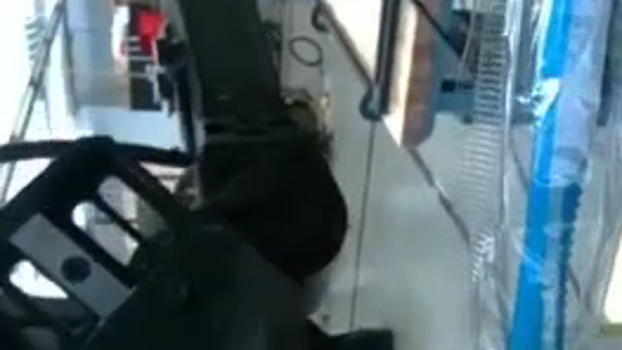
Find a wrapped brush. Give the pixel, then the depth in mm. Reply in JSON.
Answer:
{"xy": [540, 251], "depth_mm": 86}

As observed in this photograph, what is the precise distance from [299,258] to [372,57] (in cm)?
165.0

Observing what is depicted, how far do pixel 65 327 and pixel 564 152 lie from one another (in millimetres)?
150

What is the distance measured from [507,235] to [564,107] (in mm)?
17

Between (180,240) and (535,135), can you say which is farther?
(180,240)

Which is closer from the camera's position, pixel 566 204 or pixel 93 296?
pixel 566 204

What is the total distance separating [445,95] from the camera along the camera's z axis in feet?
5.48

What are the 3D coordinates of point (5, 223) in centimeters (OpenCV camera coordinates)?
(-6.8, 1.2, 19.3)

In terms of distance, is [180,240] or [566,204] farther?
[180,240]

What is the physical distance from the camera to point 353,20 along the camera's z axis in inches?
83.40

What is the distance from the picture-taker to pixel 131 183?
197 mm

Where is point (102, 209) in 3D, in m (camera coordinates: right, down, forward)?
(-0.049, 0.009, 0.202)

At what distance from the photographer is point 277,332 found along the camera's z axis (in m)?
0.17

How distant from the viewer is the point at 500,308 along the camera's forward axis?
92 mm

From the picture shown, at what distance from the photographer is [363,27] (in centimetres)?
201.8

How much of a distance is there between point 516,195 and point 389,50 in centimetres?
174.7

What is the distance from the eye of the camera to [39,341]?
0.652 ft

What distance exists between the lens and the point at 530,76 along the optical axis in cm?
8.9
